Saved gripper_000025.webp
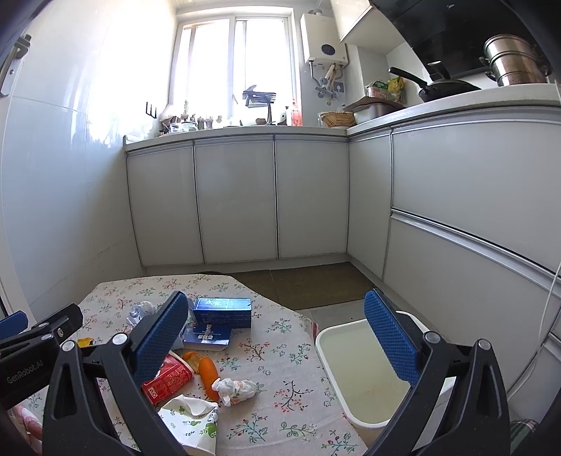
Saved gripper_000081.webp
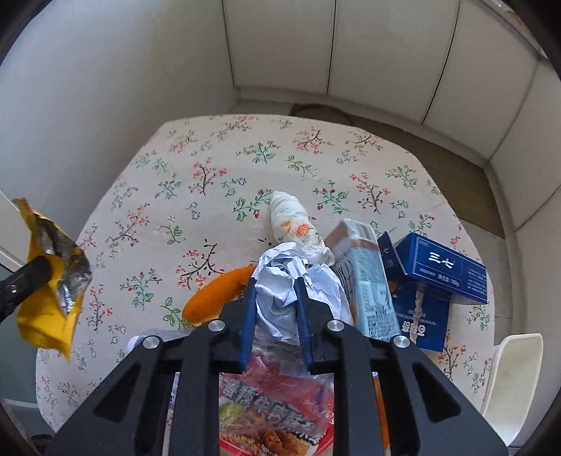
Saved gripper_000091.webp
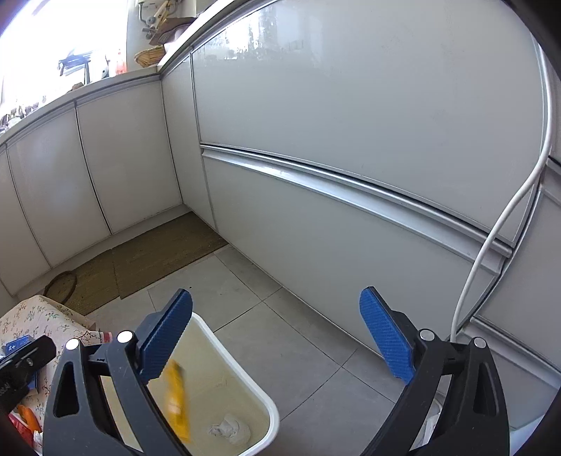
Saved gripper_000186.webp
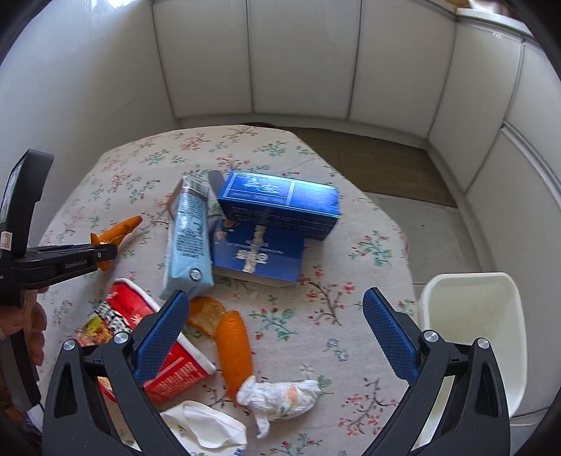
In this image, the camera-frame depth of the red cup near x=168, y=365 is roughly 11.9 centimeters.
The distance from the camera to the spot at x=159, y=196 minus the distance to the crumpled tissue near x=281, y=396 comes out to 14.5 centimeters.
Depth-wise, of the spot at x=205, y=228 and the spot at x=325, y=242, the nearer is the spot at x=205, y=228.
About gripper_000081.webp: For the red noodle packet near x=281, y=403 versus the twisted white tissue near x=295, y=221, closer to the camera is the red noodle packet.
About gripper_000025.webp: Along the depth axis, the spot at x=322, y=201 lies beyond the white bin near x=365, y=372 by 71.2 centimeters.
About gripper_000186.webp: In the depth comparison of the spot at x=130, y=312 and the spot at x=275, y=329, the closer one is the spot at x=130, y=312.
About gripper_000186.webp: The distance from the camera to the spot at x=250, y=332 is 16.9 centimeters.
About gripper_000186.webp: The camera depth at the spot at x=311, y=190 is 19.2 centimeters.
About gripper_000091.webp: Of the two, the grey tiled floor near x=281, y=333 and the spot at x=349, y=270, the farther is the grey tiled floor near x=281, y=333.
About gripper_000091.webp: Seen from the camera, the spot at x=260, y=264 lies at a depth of 59.1 centimeters.
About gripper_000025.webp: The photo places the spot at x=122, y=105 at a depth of 77.7 centimeters.
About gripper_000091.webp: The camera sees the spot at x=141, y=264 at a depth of 75.2 centimeters.
